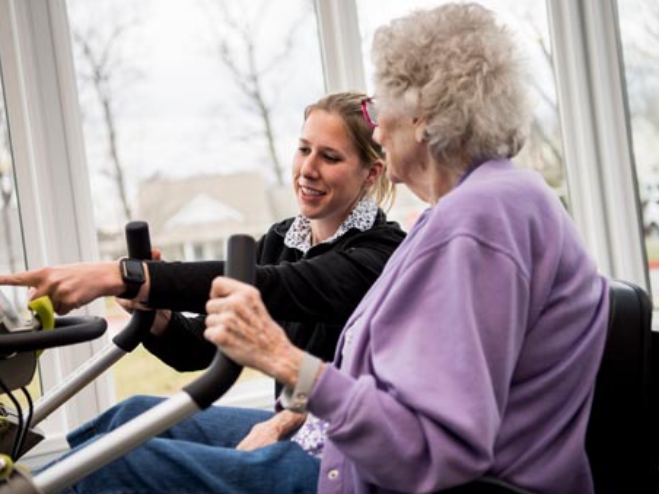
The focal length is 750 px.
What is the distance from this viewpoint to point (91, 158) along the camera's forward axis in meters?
2.50

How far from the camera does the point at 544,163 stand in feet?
10.3

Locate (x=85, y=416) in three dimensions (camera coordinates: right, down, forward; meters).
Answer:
(-0.79, 0.55, 2.42)

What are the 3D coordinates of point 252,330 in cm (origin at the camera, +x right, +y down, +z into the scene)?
(-11, 12, 111)

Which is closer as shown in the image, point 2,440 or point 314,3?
point 2,440

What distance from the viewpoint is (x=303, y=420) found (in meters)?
1.70

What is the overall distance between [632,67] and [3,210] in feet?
7.71

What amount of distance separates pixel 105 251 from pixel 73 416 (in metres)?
0.55

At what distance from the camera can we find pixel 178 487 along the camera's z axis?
1274mm

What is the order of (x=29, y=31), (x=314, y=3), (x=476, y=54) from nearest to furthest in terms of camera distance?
(x=476, y=54) < (x=29, y=31) < (x=314, y=3)

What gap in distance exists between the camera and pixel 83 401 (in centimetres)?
242

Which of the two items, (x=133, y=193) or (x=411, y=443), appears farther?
(x=133, y=193)

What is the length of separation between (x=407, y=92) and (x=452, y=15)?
161mm

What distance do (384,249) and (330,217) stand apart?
22cm

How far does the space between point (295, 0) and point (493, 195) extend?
186cm

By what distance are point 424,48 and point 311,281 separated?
585 millimetres

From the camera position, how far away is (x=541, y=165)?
3137 millimetres

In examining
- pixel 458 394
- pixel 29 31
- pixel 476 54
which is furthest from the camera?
pixel 29 31

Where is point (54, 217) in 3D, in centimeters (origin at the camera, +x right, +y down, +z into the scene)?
(-89, -9, 240)

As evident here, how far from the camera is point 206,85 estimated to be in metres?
2.68

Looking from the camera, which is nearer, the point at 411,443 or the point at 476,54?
the point at 411,443

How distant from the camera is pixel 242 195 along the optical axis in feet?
8.95

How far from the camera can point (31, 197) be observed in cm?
239
